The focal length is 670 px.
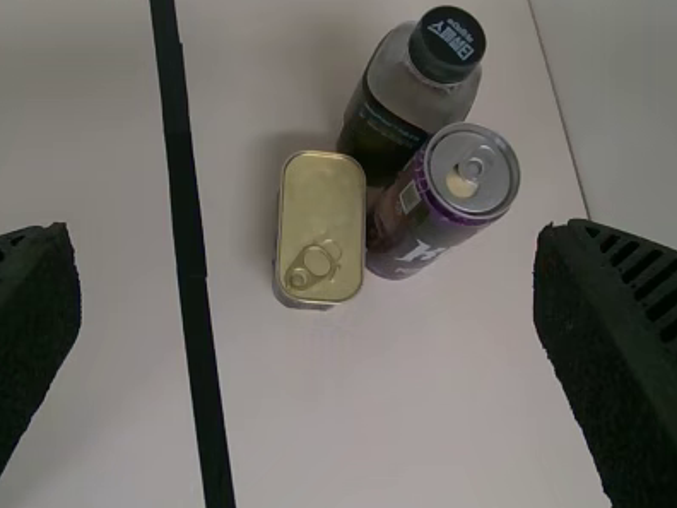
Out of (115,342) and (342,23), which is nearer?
(115,342)

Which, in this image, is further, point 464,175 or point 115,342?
point 115,342

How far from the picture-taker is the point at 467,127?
1.163 ft

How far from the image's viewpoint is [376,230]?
17.36 inches

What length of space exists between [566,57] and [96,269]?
1.301 ft

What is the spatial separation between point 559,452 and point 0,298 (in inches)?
18.12

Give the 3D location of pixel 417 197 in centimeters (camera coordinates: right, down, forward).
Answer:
(4.2, -3.0, 35.7)

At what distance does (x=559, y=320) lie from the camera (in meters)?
0.100

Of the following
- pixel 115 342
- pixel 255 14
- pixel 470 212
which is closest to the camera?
pixel 470 212

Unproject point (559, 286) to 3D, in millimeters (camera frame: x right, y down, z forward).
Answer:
(33, 5, 100)

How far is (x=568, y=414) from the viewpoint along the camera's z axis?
49.1 centimetres

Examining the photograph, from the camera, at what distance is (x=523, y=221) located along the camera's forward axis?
521mm

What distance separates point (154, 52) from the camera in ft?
1.605

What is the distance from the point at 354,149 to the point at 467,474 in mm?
232

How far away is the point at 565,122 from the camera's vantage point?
550mm

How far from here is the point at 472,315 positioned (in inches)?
19.42

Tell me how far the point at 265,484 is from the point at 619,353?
1.275ft

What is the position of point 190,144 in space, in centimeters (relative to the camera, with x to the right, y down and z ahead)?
(-10.6, -7.9, 47.8)

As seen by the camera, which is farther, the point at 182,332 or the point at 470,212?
the point at 182,332

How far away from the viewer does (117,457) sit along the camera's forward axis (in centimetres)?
42.2

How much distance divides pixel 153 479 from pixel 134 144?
8.70 inches

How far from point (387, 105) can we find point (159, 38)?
208mm

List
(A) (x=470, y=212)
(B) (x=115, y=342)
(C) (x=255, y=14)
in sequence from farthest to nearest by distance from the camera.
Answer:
1. (C) (x=255, y=14)
2. (B) (x=115, y=342)
3. (A) (x=470, y=212)
